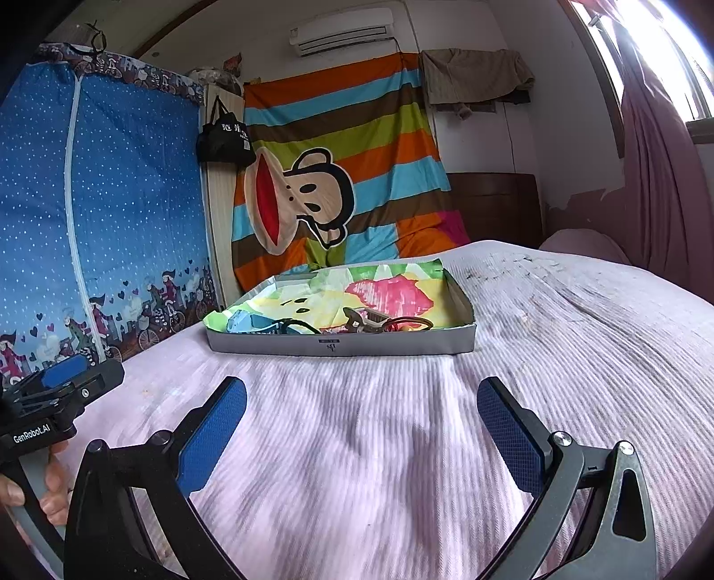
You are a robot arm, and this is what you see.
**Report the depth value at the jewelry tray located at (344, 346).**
29.7 cm

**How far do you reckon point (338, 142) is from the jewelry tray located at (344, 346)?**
161.8 cm

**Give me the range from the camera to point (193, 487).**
5.7 cm

